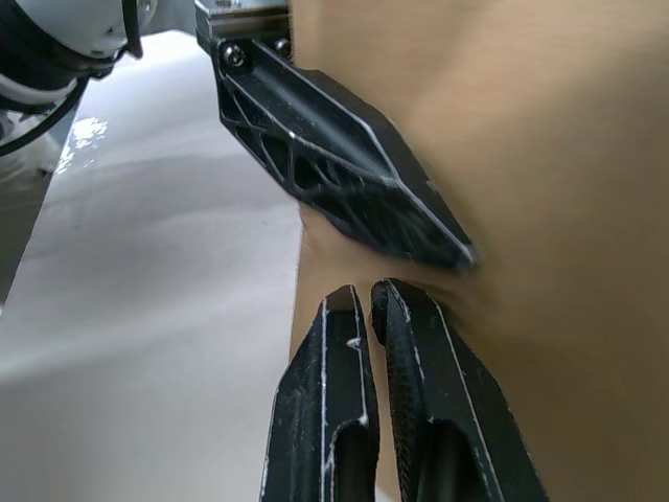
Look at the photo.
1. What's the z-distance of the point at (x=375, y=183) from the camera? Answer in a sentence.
The camera is separated from the point at (x=375, y=183) by 81 millimeters.
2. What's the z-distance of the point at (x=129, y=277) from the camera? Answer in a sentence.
The camera is separated from the point at (x=129, y=277) by 212 millimeters.
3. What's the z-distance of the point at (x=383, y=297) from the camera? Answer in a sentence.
The camera is separated from the point at (x=383, y=297) by 84 millimeters.
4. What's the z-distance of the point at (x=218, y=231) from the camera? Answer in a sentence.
The camera is separated from the point at (x=218, y=231) by 225 millimeters.
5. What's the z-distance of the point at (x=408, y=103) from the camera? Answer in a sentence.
The camera is separated from the point at (x=408, y=103) by 83 millimeters.
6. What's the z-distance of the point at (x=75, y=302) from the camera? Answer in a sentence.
The camera is separated from the point at (x=75, y=302) by 205 millimeters.
